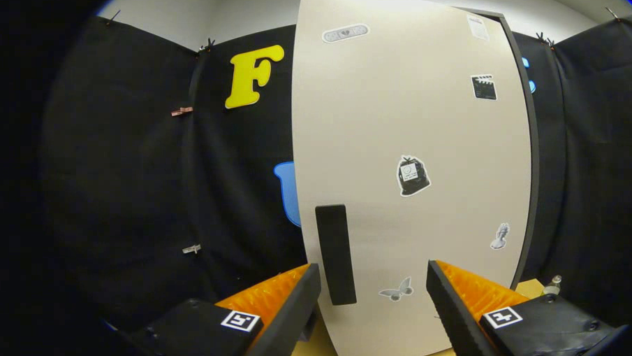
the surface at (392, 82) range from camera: 240 millimetres.
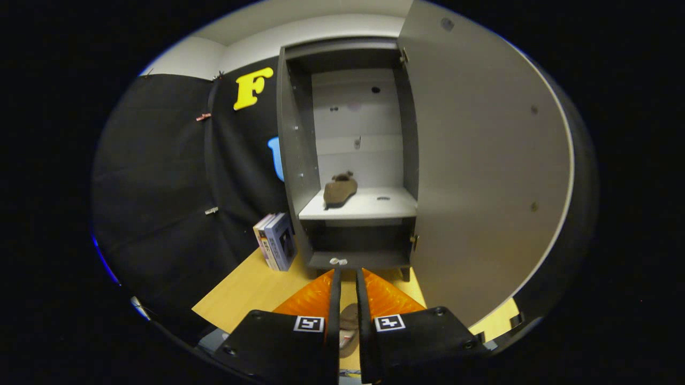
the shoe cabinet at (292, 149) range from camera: 464 millimetres.
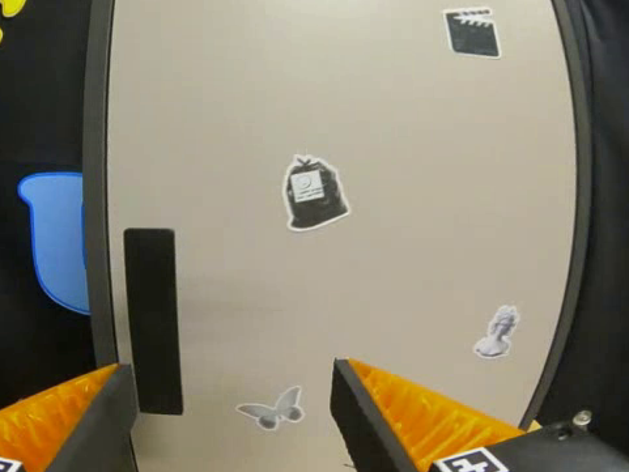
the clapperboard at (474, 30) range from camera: 271 millimetres.
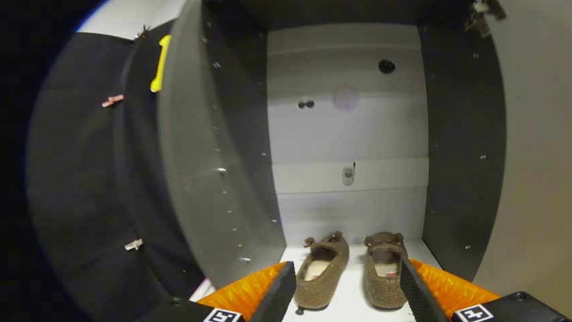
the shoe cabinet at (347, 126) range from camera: 440 millimetres.
